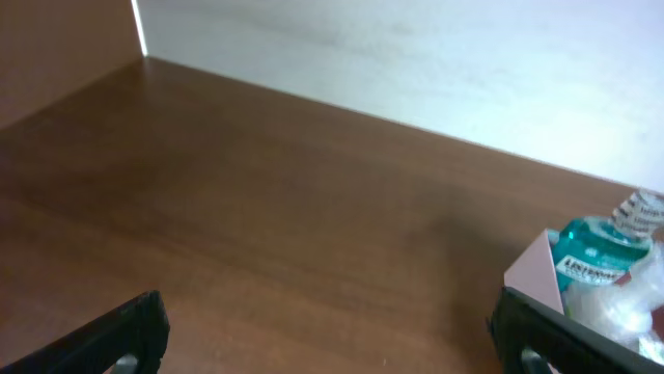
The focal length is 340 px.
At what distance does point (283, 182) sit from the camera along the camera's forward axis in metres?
0.494

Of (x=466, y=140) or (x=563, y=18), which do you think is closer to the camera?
(x=563, y=18)

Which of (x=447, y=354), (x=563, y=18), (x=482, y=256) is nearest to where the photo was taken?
(x=447, y=354)

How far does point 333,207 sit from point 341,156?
122 millimetres

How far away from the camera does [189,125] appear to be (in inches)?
22.03

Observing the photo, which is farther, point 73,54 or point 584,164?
point 584,164

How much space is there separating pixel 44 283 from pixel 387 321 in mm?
348

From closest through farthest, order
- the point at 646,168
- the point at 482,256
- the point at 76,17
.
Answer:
1. the point at 482,256
2. the point at 76,17
3. the point at 646,168

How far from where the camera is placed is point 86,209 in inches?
15.77

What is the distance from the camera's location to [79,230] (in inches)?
14.92

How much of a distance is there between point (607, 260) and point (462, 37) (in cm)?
39.5

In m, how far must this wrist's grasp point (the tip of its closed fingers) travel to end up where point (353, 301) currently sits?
0.289

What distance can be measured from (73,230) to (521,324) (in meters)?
0.452

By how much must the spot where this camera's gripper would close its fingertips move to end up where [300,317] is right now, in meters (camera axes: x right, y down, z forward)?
(-0.033, 0.100, 0.250)

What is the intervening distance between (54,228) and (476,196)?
0.572 metres

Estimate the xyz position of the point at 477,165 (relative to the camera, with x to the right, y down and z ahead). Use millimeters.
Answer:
(263, -40, 611)

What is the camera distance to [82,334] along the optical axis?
0.223 ft

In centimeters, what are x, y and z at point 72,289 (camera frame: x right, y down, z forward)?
(-25.8, 10.0, 32.9)

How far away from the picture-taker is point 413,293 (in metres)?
0.389

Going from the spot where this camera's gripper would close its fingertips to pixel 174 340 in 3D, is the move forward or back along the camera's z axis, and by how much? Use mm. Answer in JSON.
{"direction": "forward", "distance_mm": 215}

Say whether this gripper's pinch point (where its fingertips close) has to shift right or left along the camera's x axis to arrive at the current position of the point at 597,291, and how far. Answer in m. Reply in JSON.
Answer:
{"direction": "right", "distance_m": 0.221}

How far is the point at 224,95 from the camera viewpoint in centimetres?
64.9

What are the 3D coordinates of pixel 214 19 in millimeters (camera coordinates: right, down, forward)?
(-228, -322, 640)

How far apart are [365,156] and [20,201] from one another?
46.7 cm

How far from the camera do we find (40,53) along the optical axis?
51.6 cm

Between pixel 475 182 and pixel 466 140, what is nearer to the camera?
pixel 475 182

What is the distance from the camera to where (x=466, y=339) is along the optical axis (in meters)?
0.358
